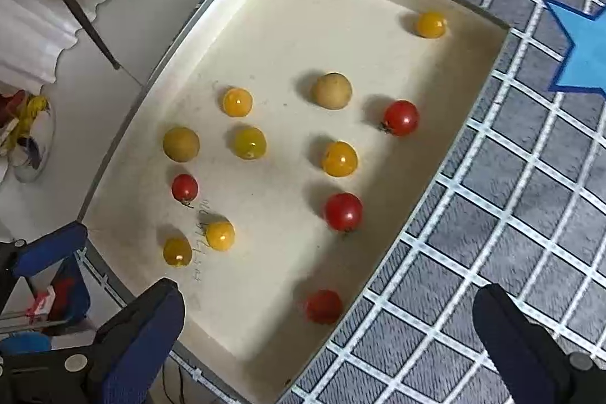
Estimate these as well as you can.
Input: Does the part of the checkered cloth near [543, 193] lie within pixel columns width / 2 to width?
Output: yes
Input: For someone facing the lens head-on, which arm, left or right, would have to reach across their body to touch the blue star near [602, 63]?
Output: right
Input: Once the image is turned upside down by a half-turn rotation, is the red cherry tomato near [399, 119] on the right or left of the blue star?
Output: right
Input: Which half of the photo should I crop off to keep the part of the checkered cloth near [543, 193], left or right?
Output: left
